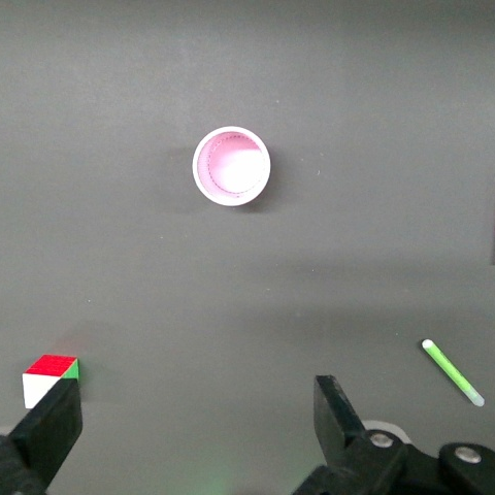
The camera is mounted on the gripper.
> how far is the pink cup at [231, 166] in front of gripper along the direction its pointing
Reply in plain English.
To be level with the pink cup at [231, 166], the gripper must still advance 395 millimeters.
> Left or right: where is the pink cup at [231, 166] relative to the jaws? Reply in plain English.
The side of the gripper that the pink cup at [231, 166] is on is the right.
